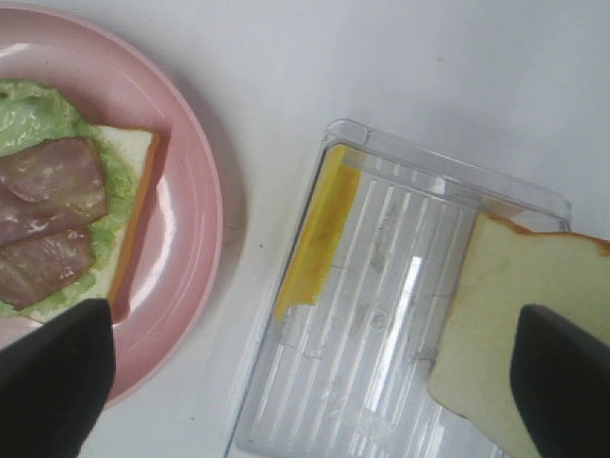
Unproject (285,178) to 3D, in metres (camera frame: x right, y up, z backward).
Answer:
(-0.011, 0.029, -0.303)

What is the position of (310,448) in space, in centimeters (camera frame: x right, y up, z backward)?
(0.3, -12.6, -31.4)

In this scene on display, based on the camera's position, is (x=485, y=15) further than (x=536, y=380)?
Yes

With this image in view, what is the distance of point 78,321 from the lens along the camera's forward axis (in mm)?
104

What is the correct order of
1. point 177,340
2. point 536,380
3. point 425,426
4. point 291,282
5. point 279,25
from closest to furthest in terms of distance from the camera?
point 536,380 < point 291,282 < point 177,340 < point 279,25 < point 425,426

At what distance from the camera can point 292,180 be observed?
303 millimetres

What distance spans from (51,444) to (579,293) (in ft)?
0.665

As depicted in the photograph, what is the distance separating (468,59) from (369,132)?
74 millimetres

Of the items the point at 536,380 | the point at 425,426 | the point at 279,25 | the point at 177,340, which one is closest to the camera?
the point at 536,380

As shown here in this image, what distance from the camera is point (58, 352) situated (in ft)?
0.315

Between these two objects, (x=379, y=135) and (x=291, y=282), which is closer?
(x=291, y=282)

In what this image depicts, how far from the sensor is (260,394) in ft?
1.014

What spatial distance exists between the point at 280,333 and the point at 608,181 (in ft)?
0.716

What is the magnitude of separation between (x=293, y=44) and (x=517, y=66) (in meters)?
0.134

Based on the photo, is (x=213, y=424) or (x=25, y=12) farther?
(x=213, y=424)

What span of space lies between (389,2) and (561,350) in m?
0.252

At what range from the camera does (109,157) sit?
0.265m

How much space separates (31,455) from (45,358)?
1.5 cm

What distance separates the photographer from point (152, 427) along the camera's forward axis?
0.305m

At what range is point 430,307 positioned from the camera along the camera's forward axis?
0.316m

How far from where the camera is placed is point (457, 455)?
323 mm

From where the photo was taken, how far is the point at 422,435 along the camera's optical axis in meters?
0.320

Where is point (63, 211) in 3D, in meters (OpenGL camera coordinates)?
(-0.117, 0.009, -0.262)
